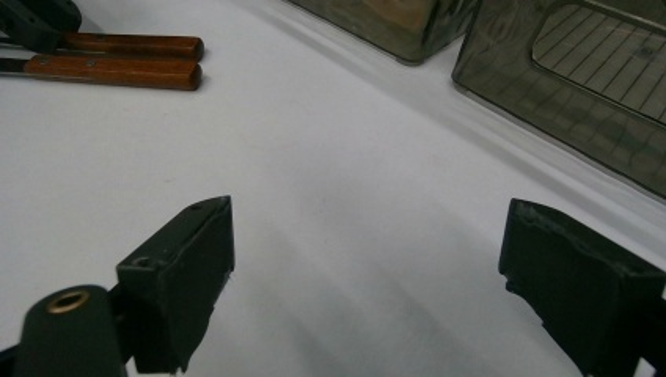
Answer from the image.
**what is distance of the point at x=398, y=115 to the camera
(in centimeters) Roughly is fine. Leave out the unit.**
18

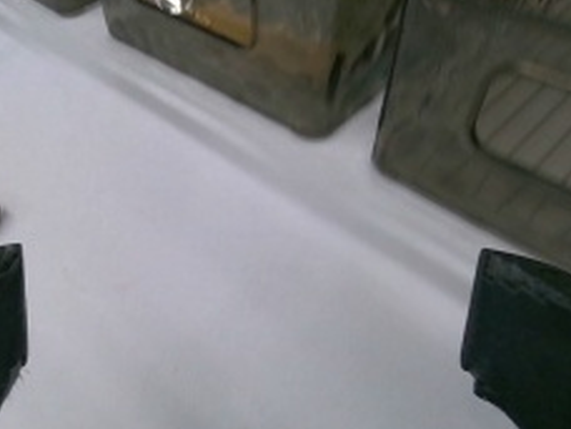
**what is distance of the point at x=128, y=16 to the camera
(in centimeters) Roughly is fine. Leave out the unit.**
27

